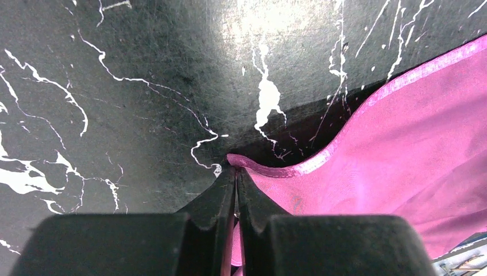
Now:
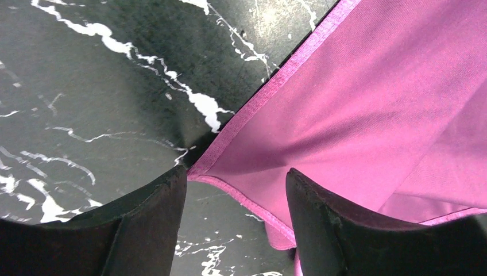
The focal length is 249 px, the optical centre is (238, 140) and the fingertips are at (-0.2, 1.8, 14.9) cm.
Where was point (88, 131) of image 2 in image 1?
[124, 66]
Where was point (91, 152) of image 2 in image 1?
[109, 94]
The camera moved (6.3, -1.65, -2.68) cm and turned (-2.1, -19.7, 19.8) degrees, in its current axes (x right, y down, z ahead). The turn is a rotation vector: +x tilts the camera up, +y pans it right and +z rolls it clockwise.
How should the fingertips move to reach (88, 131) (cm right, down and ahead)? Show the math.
In image 1: (124, 66)
Lens distortion: small
With the camera's turn undone = (124, 66) rotated by (2.1, 19.7, -19.8) degrees = (197, 89)
Disparity in x = 197 - 88 = 109 px
Pixels from centre = 197 - 238 = -41 px
Depth = (focal length * move right - pixels from centre * move ahead) / disparity = (249 * 6.3 - (-41) * (-2.68)) / 109 = (1568.7 - 109.88) / 109 = 1458.82 / 109 = 13.4 cm
Right of the camera = (x - centre x) * depth / focal length = (88 - 238) * 13.4 / 249 = -8.1 cm
Down from the camera = (y - centre y) * depth / focal length = (131 - 140) * 13.4 / 249 = -0.5 cm
From the fingertips = (right, down, depth) - fingertips = (-8.1, -0.5, 13.4) - (-0.2, 1.8, 14.9) = (-7.9, -2.3, -1.5) cm
Would the fingertips close on that exact spot? no
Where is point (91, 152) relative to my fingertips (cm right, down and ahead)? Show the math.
In image 1: (109, 94)
Lens distortion: small
With the camera's turn undone = (109, 94) rotated by (2.1, 19.7, -19.8) degrees = (194, 118)
Disparity in x = 194 - 91 = 103 px
Pixels from centre = 194 - 238 = -44 px
Depth = (focal length * move right - pixels from centre * move ahead) / disparity = (249 * 6.3 - (-44) * (-2.68)) / 103 = (1568.7 - 117.92) / 103 = 1450.78 / 103 = 14.1 cm
Right of the camera = (x - centre x) * depth / focal length = (91 - 238) * 14.1 / 249 = -8.3 cm
Down from the camera = (y - centre y) * depth / focal length = (152 - 140) * 14.1 / 249 = 0.7 cm
From the fingertips = (right, down, depth) - fingertips = (-8.3, 0.7, 14.1) - (-0.2, 1.8, 14.9) = (-8.1, -1.1, -0.8) cm
Would the fingertips close on that exact spot? no
